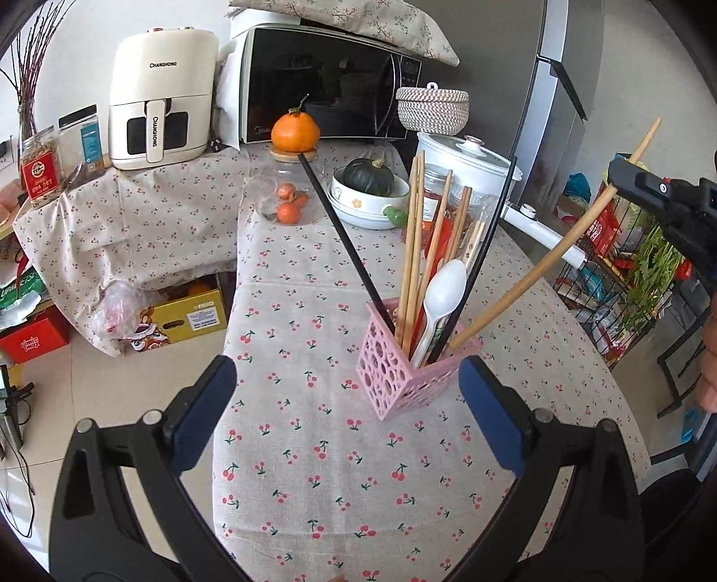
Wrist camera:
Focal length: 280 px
Q1. Which object has the greater depth, pixel 337,353 or pixel 143,204?
A1. pixel 143,204

Q2. Which lies at a shorter distance from the camera: pixel 273,58 or pixel 173,384?
A2. pixel 273,58

Q3. Along the viewing direction, how far away is pixel 353,86?
A3. 50.5 centimeters

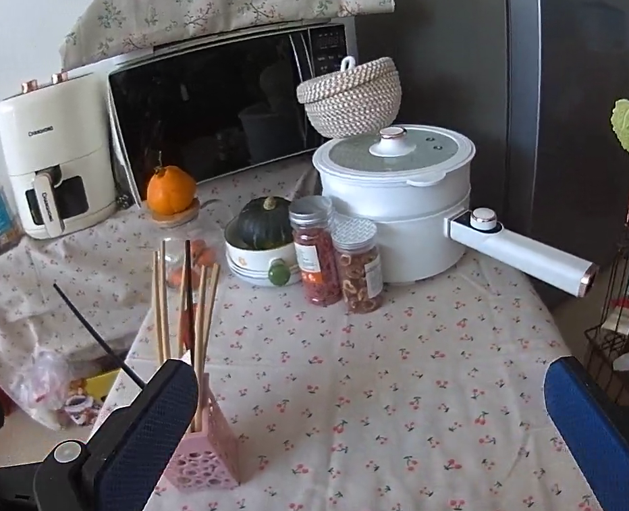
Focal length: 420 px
Q4. Which object has the greater depth, pixel 127,264 or pixel 423,327?
A4. pixel 127,264

Q5. Which lies at a shorter distance from the camera: pixel 490,341 or pixel 493,184?
A5. pixel 490,341

Q6. Along the viewing direction, how far away is pixel 225,404?
A6. 46.7 centimeters

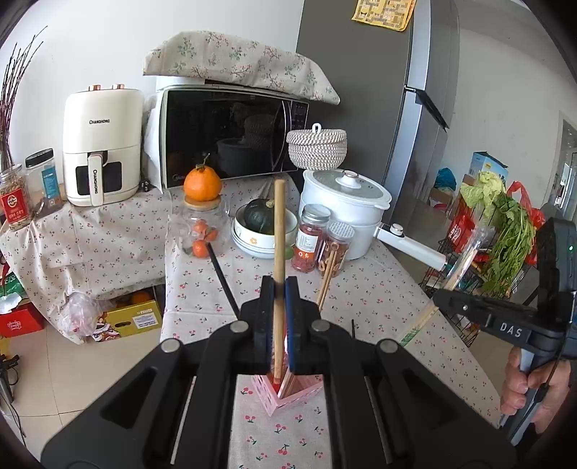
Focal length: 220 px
Q7. Which object has the greater depth, pixel 239,40 or pixel 307,341?
A7. pixel 239,40

Q8. Which lies at a shorter distance from the camera: pixel 227,267 or pixel 369,60?
A8. pixel 227,267

Q9. Along the viewing direction, how far away is pixel 278,99?
A9. 55.9 centimeters

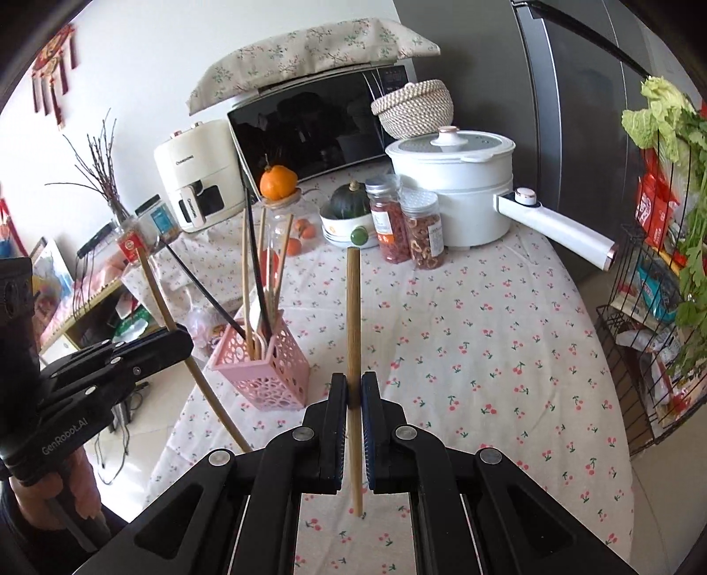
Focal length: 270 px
Q10. Which object has the greater depth, pixel 429,473 or pixel 394,417?
A10. pixel 394,417

Q11. Which lies at a shorter distance from the camera: pixel 239,106 or pixel 330,461?
A11. pixel 330,461

Q12. Along the viewing direction, how far away is pixel 133,305?
A12. 73.7 centimeters

